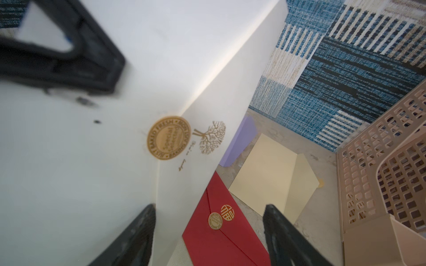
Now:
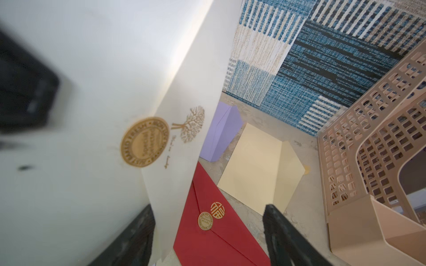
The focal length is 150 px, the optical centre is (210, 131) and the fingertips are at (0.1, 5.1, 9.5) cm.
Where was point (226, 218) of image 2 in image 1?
[235, 221]
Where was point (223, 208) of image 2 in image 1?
[233, 211]
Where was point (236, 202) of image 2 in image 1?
[246, 207]
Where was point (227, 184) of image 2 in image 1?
[238, 190]
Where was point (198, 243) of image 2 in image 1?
[207, 240]
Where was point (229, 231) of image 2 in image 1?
[237, 233]
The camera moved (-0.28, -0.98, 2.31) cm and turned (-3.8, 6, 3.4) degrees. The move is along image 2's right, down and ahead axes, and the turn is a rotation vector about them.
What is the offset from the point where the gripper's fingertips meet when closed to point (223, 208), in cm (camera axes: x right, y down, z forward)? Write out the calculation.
Match in image 1: (233, 211)
Lens distortion: small
Without the rotation = (233, 211) rotated by (3.8, -6, -3.4) degrees = (221, 197)
Shift in y = 197 - 208 = -11 px
Pixels from centre = 197 - 131 = 66 px
Depth = (focal length * move down - pixels from centre * move ahead) / shift = (150 * (-0.98) - 66 * 2.31) / (-11) = (-147 - 152.46) / (-11) = -299.46 / (-11) = 27.2 cm
Right of the camera ~ 2.4 cm
Down from the camera ~ 13.0 cm
Offset = (right, down, depth) - fingertips = (2.4, 13.0, 27.2) - (0.1, 5.1, 9.5) = (2.3, 7.9, 17.7) cm
Is that point where the fingertips would close? no
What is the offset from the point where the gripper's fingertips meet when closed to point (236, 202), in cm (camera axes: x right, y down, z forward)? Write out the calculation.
Match in image 1: (246, 207)
Lens distortion: small
Without the rotation = (246, 207) rotated by (3.8, -6, -3.4) degrees = (233, 192)
Shift in y = 192 - 202 = -10 px
Pixels from centre = 192 - 131 = 61 px
Depth = (focal length * move down - pixels from centre * move ahead) / shift = (150 * (-0.98) - 61 * 2.31) / (-10) = (-147 - 140.91) / (-10) = -287.91 / (-10) = 28.8 cm
Right of the camera ~ 5.1 cm
Down from the camera ~ 12.6 cm
Offset = (right, down, depth) - fingertips = (5.1, 12.6, 28.8) - (0.1, 5.1, 9.5) = (5.0, 7.5, 19.3) cm
Is that point where the fingertips would close? no
